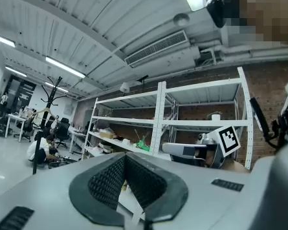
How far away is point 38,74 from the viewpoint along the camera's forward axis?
2.685 metres

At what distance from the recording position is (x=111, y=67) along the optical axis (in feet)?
8.088

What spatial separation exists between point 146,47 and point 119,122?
1848mm

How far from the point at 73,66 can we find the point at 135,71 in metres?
2.207

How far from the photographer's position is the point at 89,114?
10.369 ft

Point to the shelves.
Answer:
(137, 122)

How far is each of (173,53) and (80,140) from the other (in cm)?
443.5

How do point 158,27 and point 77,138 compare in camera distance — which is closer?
point 158,27

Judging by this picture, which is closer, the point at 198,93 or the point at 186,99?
the point at 198,93

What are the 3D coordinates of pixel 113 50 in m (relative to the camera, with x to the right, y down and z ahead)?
(-0.572, -1.329, 1.667)

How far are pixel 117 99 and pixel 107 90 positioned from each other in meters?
1.803

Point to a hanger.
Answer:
(45, 112)

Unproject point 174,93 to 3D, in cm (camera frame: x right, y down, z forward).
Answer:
(44.2, -28.9, 136.8)

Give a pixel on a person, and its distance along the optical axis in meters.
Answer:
[42,151], 1.257 meters

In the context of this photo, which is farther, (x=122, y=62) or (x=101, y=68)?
(x=101, y=68)

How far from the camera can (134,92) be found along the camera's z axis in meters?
2.662

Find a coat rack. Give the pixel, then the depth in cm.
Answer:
(51,94), 88.5 cm

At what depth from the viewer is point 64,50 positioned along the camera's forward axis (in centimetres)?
167.7

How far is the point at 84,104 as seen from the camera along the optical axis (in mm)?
4646

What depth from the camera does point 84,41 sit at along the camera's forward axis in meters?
1.517

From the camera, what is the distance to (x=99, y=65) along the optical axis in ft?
7.858
